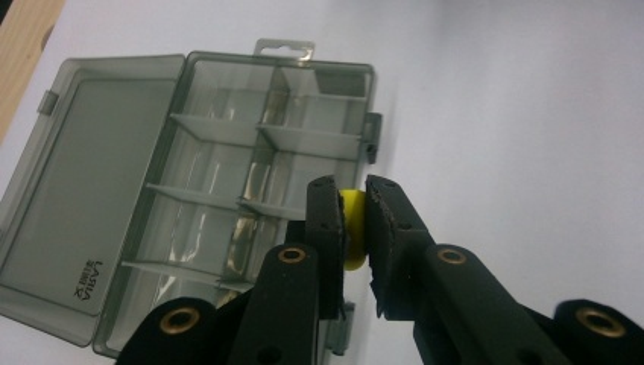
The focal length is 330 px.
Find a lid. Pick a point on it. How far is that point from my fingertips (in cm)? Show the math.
Where the fingertips would meet: pixel (350, 204), depth ~ 11.4 cm
Lid: pixel (76, 181), depth ~ 25.7 cm
Ahead = object depth - fingertip depth = 25.7 - 11.4 = 14.3 cm
Right of the fingertips ~ -20.2 cm
Down from the fingertips ~ -0.8 cm
Total distance = sqrt(ahead**2 + right**2 + down**2) = sqrt(14.3**2 + (-20.2)**2 + (-0.8)**2) = 24.8 cm
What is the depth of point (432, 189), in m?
0.22
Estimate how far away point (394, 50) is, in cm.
25.4
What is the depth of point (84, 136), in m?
0.27
